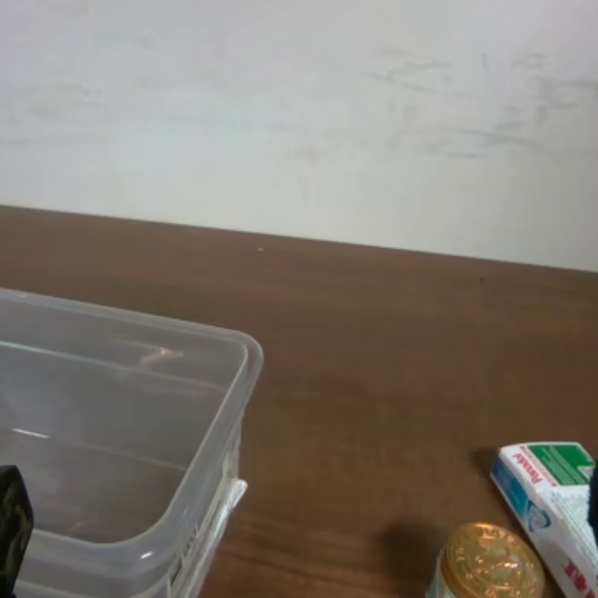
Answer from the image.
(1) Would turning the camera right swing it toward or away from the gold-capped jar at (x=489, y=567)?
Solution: toward
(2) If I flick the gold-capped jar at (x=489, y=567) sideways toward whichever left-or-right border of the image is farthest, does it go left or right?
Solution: left
